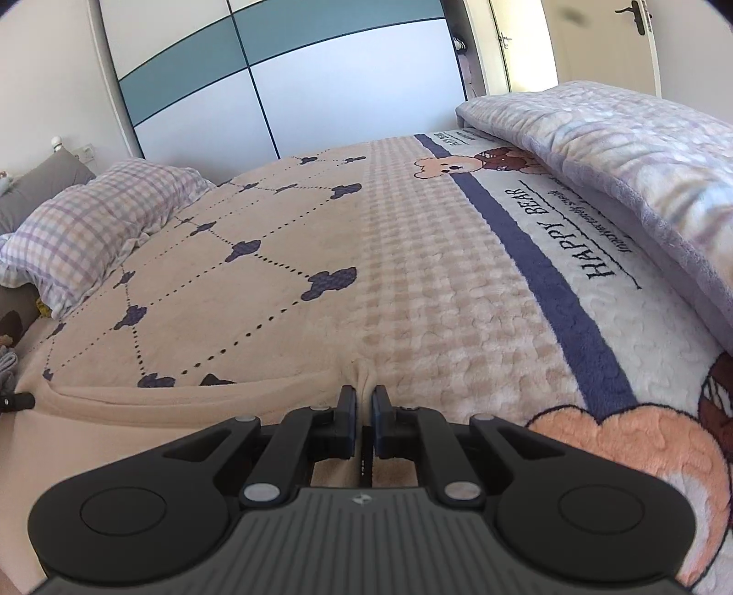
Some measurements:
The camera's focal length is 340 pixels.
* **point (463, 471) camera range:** 6.2 centimeters
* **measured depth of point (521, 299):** 23.7 centimeters
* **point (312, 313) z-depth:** 30.1 centimeters
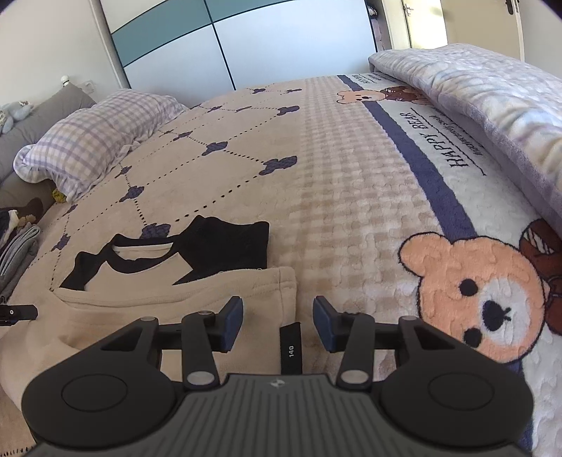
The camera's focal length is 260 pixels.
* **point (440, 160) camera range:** 27.3 centimeters
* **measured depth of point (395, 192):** 24.9 centimeters
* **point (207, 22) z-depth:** 108.0 centimeters
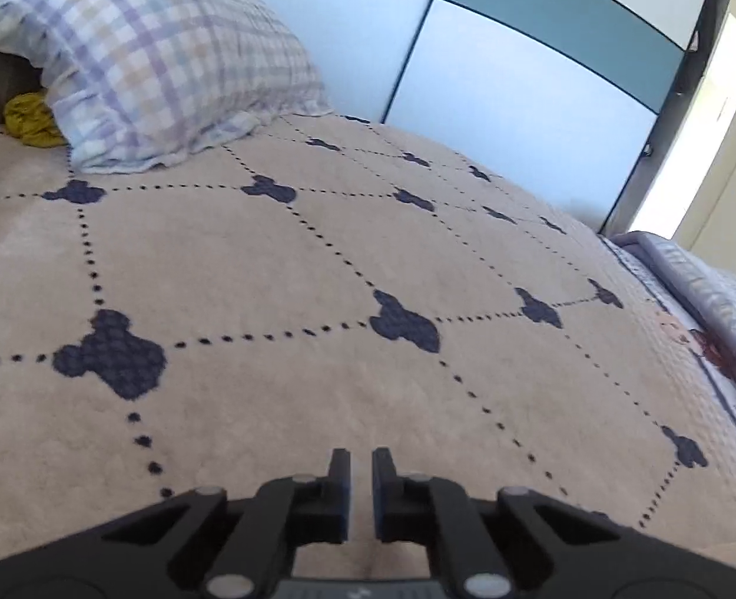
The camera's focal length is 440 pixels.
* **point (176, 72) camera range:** 39.9 centimeters
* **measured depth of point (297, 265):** 33.3 centimeters
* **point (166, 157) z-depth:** 41.2 centimeters
